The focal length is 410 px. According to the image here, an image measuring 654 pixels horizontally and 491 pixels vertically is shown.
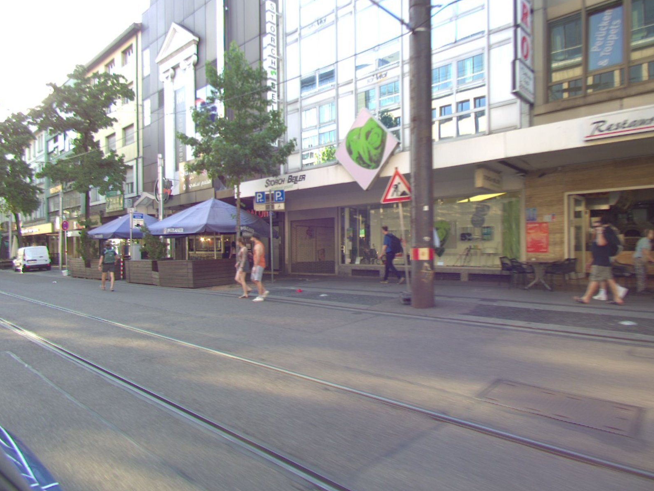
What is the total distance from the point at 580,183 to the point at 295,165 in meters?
11.7

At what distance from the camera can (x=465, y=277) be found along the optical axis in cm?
1334

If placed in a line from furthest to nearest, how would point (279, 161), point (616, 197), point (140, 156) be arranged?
point (140, 156)
point (279, 161)
point (616, 197)

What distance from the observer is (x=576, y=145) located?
28.1ft

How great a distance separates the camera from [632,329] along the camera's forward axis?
6371mm

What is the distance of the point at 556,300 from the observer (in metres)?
9.13

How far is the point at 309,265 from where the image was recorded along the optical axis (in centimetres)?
1834

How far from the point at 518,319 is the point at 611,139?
4.18 m

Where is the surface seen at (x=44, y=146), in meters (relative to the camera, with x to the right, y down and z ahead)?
(-30.60, -10.49, 45.94)

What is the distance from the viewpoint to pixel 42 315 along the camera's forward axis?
10.3 metres

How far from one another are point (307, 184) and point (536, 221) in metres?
7.39

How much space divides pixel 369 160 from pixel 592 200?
6.95 m

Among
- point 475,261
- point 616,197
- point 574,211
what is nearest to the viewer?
point 574,211

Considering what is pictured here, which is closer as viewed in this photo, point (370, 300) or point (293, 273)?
point (370, 300)

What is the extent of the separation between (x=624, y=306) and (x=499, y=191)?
461 centimetres

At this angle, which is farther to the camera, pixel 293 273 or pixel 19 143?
pixel 19 143

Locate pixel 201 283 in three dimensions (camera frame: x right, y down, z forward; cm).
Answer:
(-446, 132, 1495)

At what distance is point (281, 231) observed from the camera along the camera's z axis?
1960 cm

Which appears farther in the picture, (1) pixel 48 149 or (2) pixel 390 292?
(1) pixel 48 149

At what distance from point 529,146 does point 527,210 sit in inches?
121

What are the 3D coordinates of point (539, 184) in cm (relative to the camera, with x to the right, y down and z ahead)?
(608, -168, 1151)

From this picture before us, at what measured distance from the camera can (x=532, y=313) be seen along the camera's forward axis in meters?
7.91

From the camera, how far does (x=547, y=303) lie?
348 inches
